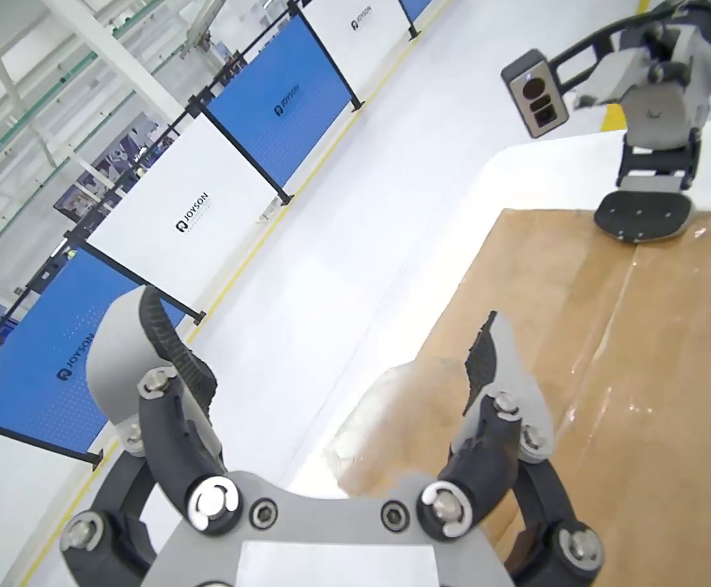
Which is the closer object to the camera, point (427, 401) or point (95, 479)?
point (427, 401)

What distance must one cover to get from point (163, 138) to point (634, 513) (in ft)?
10.11

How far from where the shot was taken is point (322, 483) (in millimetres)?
427

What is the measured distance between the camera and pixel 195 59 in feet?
18.14

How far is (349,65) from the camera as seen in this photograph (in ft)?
10.80

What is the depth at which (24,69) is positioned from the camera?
3.74 m

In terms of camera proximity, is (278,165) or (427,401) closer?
(427,401)

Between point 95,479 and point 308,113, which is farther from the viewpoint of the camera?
point 308,113

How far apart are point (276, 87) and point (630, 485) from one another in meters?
3.46

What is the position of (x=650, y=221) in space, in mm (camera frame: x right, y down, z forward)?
(215, -52, 234)

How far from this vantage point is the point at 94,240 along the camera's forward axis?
2111mm

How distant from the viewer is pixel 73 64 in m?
4.23

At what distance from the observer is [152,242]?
7.818 feet

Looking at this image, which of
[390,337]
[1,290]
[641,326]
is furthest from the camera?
[1,290]

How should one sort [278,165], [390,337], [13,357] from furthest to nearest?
[278,165], [13,357], [390,337]

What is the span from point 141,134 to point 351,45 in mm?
4702

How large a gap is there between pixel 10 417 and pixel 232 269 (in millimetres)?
2000

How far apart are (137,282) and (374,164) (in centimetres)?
212.3

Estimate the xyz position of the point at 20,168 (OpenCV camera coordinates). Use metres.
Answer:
(-5.913, -2.236, 4.656)

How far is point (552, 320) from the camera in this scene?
0.809 feet

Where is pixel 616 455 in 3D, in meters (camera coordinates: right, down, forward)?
(0.151, 0.093, 0.181)

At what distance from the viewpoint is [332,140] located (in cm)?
329.6

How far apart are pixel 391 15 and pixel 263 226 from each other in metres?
2.81
